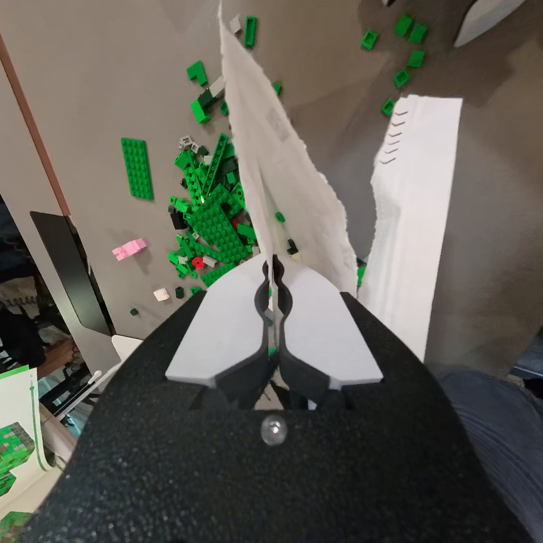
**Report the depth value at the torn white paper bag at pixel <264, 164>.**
The torn white paper bag at pixel <264, 164> has a depth from the camera of 9 cm.

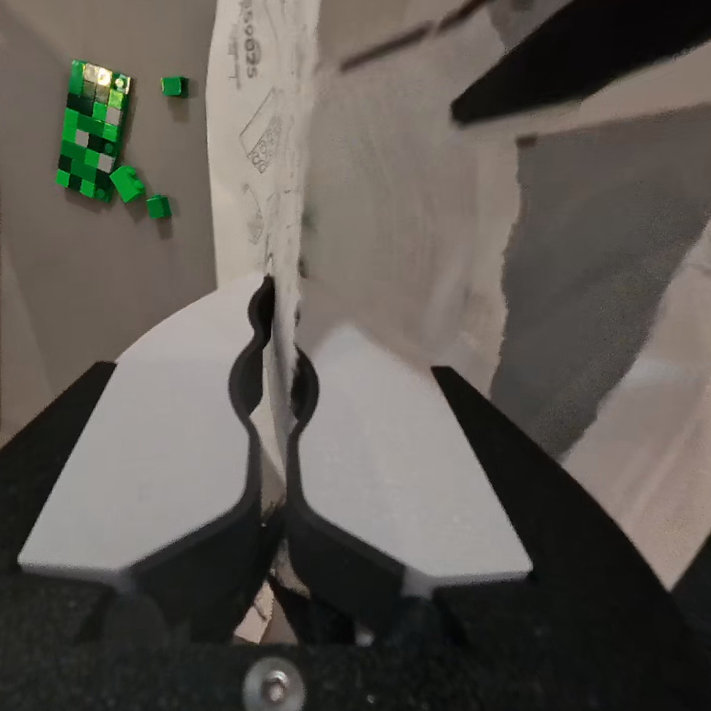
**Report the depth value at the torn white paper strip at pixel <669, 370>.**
The torn white paper strip at pixel <669, 370> has a depth from the camera of 15 cm.

